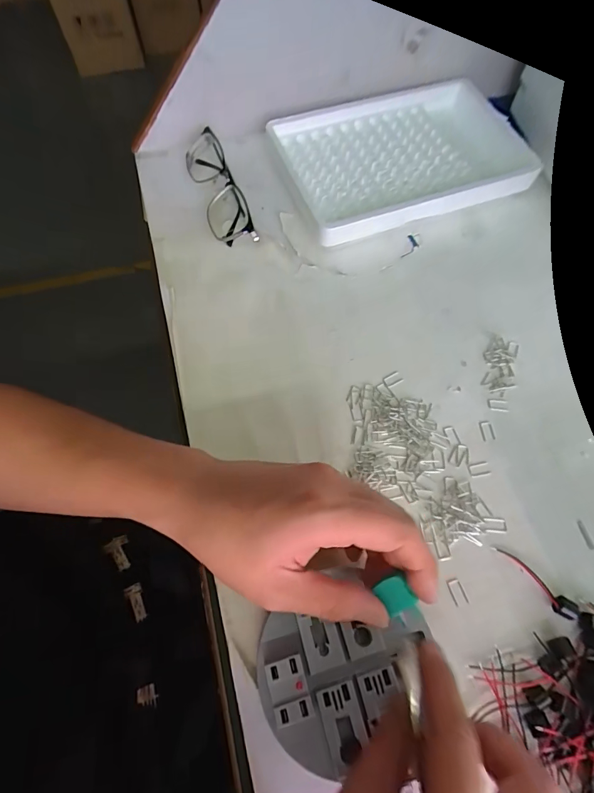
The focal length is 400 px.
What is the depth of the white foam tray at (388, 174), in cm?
42.2
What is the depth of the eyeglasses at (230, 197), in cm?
39.7
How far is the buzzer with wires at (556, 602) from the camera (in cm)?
26.1
